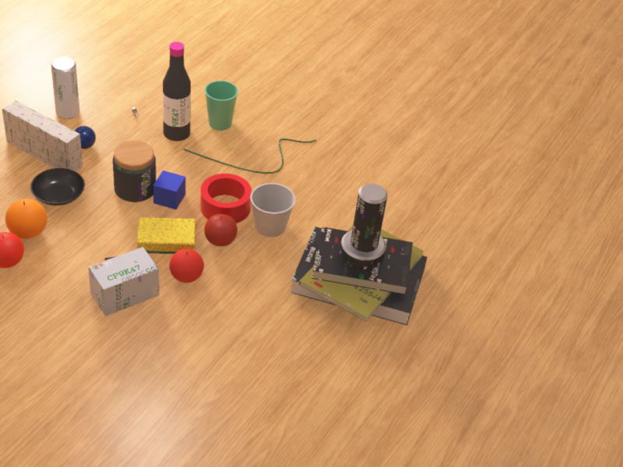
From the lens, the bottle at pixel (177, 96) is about 223 cm away.
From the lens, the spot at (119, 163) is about 210 cm away.
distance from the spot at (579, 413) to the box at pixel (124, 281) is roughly 85 cm
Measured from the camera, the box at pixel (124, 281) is 191 cm away.
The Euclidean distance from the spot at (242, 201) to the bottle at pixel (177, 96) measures 29 cm.
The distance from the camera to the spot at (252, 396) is 184 cm.
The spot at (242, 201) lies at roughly 212 cm from the camera.
